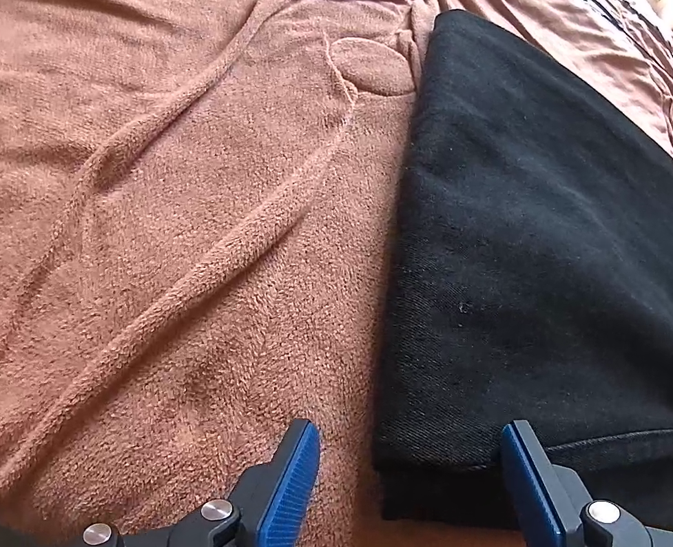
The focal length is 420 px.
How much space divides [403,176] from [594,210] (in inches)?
4.07

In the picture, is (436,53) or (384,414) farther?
(436,53)

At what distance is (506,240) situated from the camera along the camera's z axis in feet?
0.507

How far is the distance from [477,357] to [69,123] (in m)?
0.179

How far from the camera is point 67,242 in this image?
0.394 ft

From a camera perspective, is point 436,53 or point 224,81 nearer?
point 224,81

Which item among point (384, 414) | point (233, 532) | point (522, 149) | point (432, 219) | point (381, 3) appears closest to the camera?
point (233, 532)

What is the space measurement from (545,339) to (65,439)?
0.533 ft

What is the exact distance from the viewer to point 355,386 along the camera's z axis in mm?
134

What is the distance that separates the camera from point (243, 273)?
0.139 m

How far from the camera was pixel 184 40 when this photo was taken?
7.14 inches

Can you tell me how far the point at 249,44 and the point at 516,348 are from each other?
191 mm

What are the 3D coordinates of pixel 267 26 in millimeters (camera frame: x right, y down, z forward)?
(-43, -136, 204)

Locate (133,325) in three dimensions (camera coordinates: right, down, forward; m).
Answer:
(-0.060, 0.014, 0.113)

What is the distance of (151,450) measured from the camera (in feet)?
0.341

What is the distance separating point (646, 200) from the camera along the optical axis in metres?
0.211

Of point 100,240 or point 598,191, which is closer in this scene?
point 100,240

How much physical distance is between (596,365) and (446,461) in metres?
0.079

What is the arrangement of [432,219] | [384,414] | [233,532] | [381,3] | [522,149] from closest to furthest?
[233,532]
[384,414]
[432,219]
[522,149]
[381,3]

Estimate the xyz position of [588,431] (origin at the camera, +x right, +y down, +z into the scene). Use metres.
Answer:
(0.088, 0.055, 0.123)

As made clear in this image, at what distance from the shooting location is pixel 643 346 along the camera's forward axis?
143 mm

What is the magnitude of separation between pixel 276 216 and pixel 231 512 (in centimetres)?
10.2

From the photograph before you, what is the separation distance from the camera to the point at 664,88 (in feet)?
1.467
